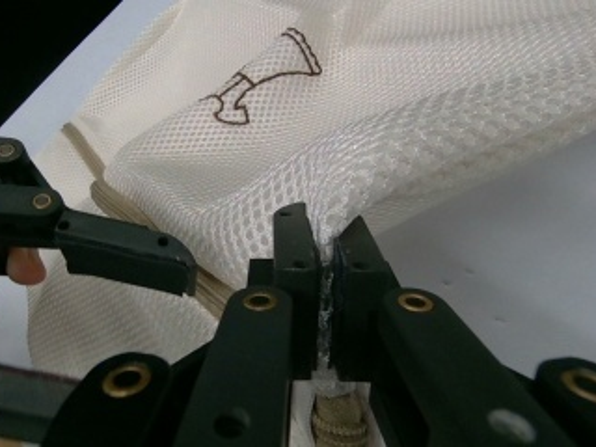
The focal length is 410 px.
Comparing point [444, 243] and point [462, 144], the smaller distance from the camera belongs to point [462, 144].
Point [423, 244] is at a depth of 18.3 cm.
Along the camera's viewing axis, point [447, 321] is 6.5 cm out.
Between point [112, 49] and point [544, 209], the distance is 41.4 cm.
